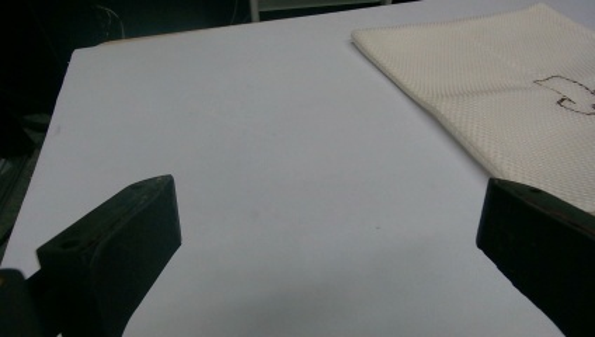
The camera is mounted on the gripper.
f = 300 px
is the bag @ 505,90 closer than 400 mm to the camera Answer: yes
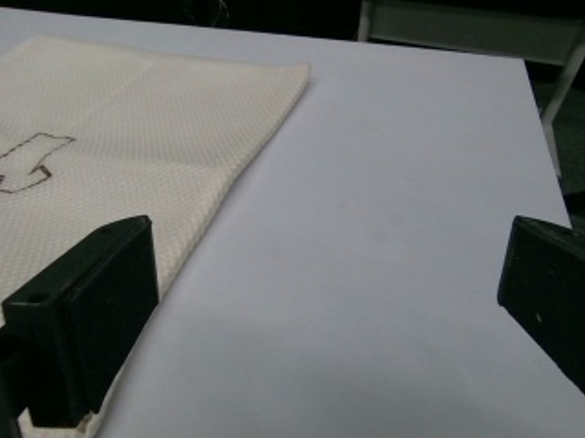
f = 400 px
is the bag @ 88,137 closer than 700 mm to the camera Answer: yes
